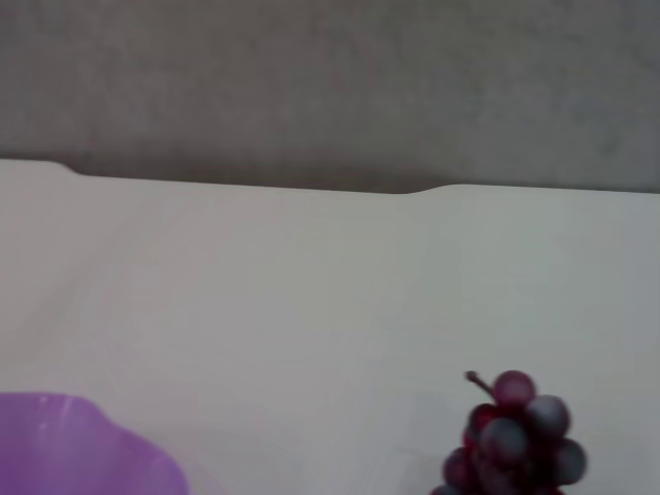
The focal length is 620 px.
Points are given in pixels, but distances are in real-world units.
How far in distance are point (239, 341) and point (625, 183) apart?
34.8cm

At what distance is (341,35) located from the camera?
1.680 feet

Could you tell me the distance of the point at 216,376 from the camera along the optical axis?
39.3cm

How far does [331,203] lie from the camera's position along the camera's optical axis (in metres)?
0.549

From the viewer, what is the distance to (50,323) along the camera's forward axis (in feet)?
1.448

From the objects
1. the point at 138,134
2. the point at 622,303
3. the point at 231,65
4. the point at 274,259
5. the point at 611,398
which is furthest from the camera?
the point at 138,134

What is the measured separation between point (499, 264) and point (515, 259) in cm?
1.4

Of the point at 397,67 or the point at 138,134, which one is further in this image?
the point at 138,134

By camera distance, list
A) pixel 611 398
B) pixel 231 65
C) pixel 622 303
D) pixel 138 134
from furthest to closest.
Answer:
pixel 138 134 > pixel 231 65 > pixel 622 303 > pixel 611 398

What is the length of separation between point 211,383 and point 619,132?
1.216ft

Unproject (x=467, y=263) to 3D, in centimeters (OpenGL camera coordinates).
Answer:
(9.9, -1.1, -47.3)

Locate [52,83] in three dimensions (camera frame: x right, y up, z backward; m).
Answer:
(-0.271, 0.158, -0.600)

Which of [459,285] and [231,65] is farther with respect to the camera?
[231,65]

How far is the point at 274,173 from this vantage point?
1.983 ft

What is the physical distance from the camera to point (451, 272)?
46.5 centimetres

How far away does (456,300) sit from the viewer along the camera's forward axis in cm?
44.0

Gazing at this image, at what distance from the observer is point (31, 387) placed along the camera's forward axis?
1.288ft

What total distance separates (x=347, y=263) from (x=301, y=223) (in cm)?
6.9

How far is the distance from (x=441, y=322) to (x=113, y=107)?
0.382m

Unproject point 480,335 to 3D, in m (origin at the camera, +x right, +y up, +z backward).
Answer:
(0.094, -0.057, -0.412)

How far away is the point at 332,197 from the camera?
55.5 cm

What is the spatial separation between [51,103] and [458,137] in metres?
0.393

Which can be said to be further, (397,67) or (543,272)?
(397,67)
